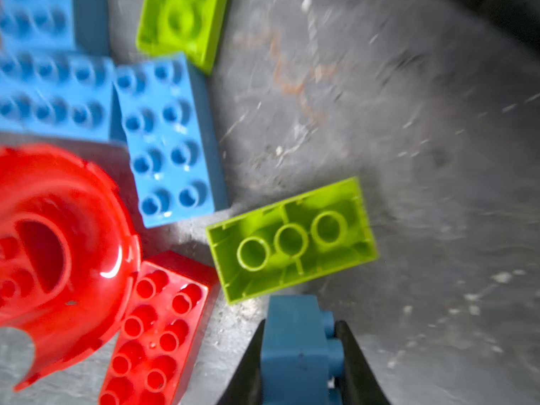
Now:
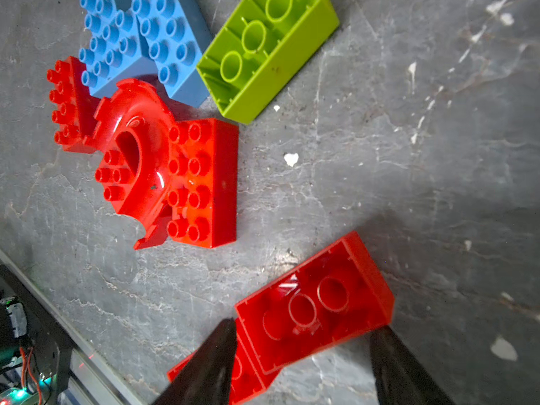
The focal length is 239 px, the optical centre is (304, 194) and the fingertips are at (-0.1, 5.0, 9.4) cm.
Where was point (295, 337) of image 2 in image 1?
out of view
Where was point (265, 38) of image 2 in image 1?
[303, 251]
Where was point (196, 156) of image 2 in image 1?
[173, 329]
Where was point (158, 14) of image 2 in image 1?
[158, 111]
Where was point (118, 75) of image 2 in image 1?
[48, 136]
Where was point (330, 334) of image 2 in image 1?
out of view
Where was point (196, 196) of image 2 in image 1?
[160, 376]
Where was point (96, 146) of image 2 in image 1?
out of view
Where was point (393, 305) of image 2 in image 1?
out of view
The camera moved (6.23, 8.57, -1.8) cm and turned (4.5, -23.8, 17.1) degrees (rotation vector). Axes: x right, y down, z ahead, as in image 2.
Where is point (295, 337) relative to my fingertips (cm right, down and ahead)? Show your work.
In image 1: out of view, so can't triangulate
Depth by eye ~ 10.2 cm
Right of the camera ~ -0.4 cm
Down from the camera ~ 5.7 cm
Offset = (right, down, depth) - fingertips = (-0.4, 5.7, 10.2) - (-0.1, 5.0, 9.4) = (-0.3, 0.7, 0.8) cm
Between the fingers? yes
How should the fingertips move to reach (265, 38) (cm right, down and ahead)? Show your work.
In image 1: (303, 251)
Lens distortion: small
With the camera's turn undone = (303, 251) rotated by (-4.5, 23.8, -17.1) degrees = (431, 260)
Parallax in y = 260 - 38 = 222 px
Pixels from centre = 260 - 194 = 66 px
Depth = (focal length * move down - pixels from centre * move ahead) / parallax = (239 * 8.57 - 66 * (-1.8)) / 222 = (2048.23 - (-118.8)) / 222 = 2167.03 / 222 = 9.8 cm
Right of the camera ~ -1.6 cm
Down from the camera ~ -6.0 cm
Offset = (right, down, depth) - fingertips = (-1.6, -6.0, 9.8) - (-0.1, 5.0, 9.4) = (-1.5, -11.0, 0.4) cm
Between the fingers? no
